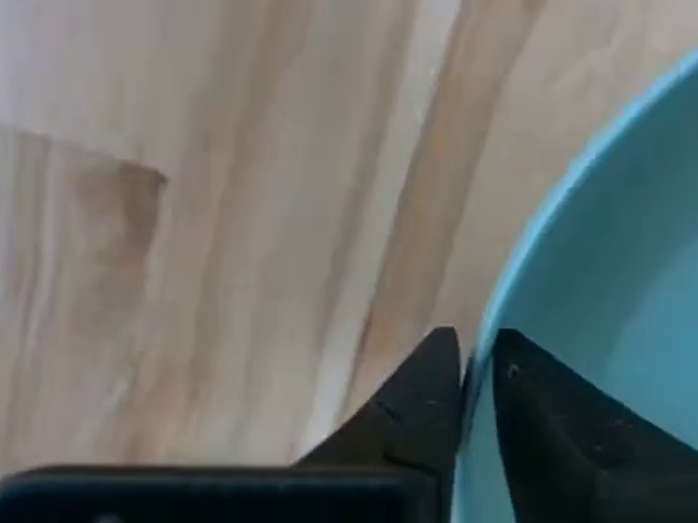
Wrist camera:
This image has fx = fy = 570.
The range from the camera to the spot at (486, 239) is 0.12 metres.
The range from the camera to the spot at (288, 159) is 0.12 metres.
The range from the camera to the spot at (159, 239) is 0.12 metres.
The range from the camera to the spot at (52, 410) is 0.13 metres.
